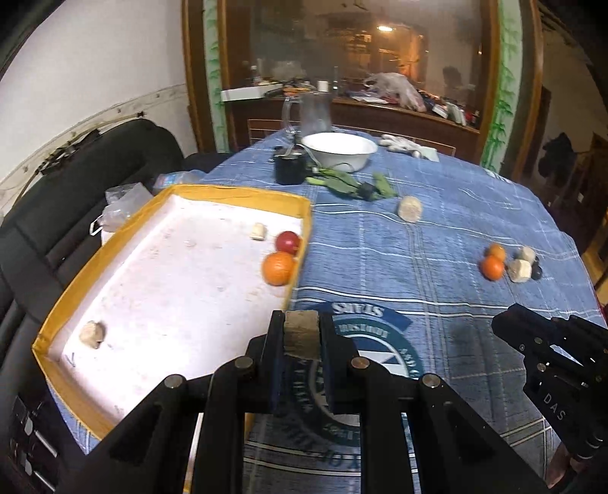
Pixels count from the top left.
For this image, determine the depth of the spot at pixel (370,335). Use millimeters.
approx. 200 millimeters

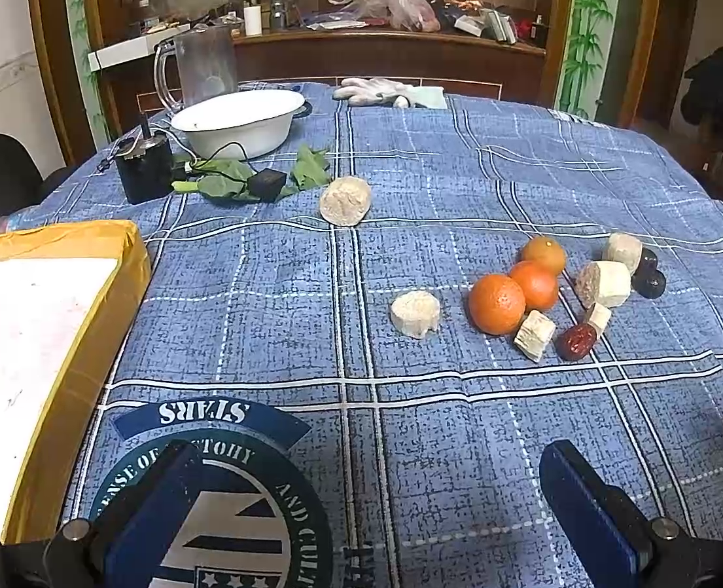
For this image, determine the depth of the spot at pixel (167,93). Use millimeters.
approx. 478 millimeters

